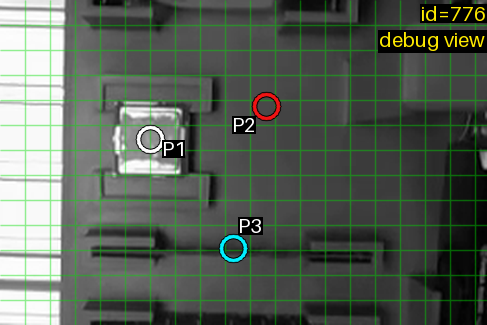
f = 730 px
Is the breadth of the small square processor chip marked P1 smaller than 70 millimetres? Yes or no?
yes
